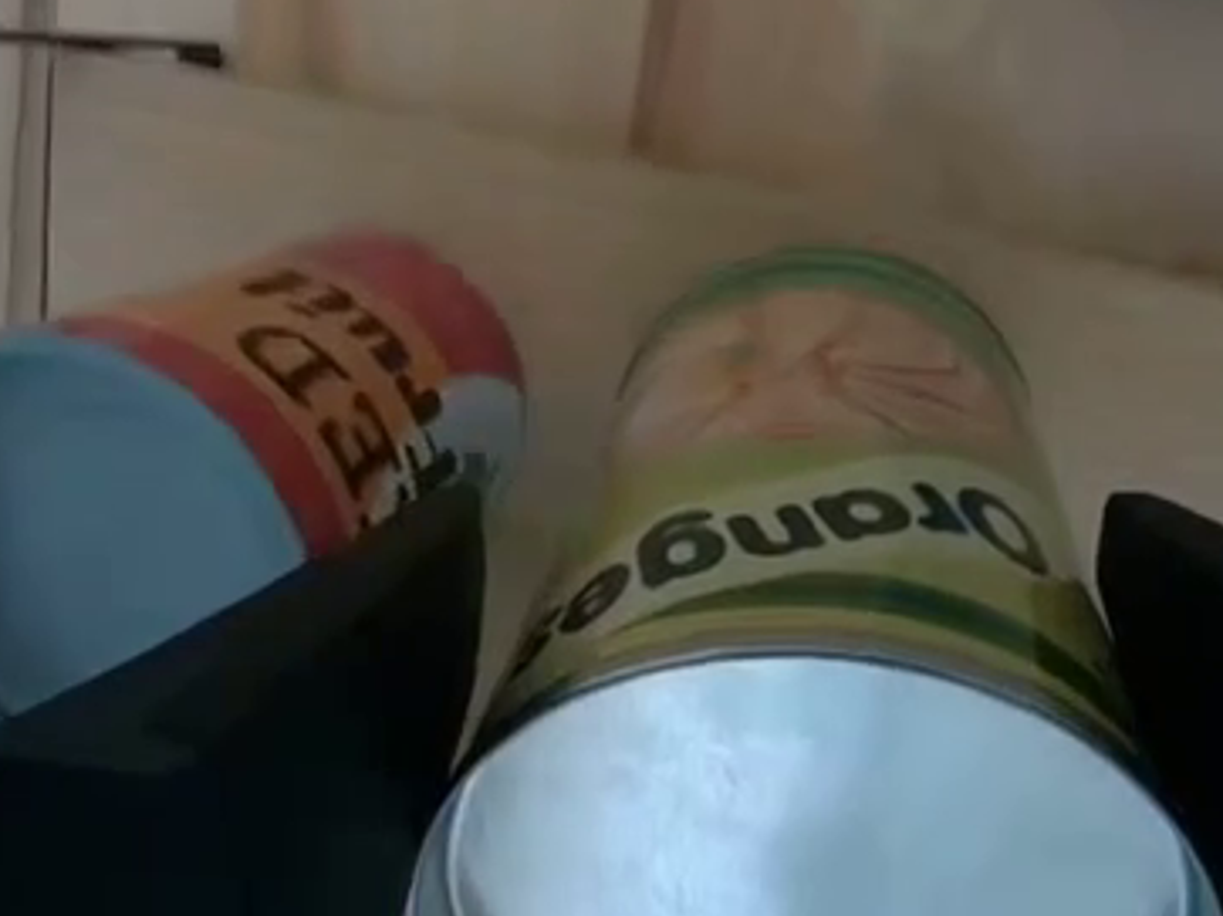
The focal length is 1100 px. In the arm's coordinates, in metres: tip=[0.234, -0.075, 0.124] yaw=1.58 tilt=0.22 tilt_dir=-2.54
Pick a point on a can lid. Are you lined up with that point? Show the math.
Can lid: at (55, 515)
Going straight down, the gripper lands at: (815, 553)
Gap right in the picture: about -0.096 m
Gap up in the picture: about -0.004 m
Picture right, in the arm's axes = (cos(yaw), sin(yaw)) = (cos(1.58), sin(1.58)) = (-0.009, 1.000)
Picture up, in the arm's axes = (-sin(yaw), cos(yaw)) = (-1.000, -0.009)
Move = gap right * picture right + gap up * picture up = -0.096 * (-0.009, 1.000) + (-0.004) * (-1.000, -0.009) = (0.005, -0.096) m
Target = tip + move = (0.234, -0.075) + (0.005, -0.096) = (0.239, -0.171) m
Length of the move = sqrt(0.005^2 + (-0.096)^2) = 0.096 m
Lined up (within 0.02 m)? 0.096 >= 0.02, so no
